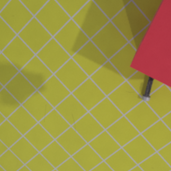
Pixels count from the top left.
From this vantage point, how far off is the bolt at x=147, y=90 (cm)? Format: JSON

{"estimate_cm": 25.1}

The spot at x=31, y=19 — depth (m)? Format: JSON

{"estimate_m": 0.265}

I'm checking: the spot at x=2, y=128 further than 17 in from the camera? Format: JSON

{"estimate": false}

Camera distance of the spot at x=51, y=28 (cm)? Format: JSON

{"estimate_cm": 26.3}

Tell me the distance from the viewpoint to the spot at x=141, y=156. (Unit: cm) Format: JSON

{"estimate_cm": 27.6}

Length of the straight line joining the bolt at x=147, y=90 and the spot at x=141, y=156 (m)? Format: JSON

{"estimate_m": 0.074}

